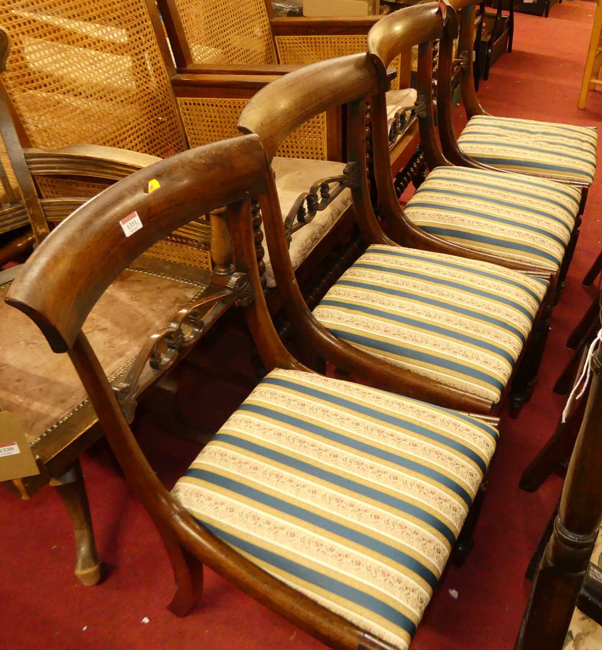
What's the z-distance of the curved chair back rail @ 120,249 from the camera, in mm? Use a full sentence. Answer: Relative to the camera, the curved chair back rail @ 120,249 sits at a depth of 1298 mm.
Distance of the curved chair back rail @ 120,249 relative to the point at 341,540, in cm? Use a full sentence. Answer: Between the point at 341,540 and the curved chair back rail @ 120,249, the distance is 54.5 cm.
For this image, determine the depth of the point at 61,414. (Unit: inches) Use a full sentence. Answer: Relative to the camera, the point at 61,414 sits at a depth of 62.6 in.
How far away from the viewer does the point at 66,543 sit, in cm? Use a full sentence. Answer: The point at 66,543 sits 190.5 cm from the camera.
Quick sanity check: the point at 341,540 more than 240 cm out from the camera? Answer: no
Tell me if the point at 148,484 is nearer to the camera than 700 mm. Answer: no
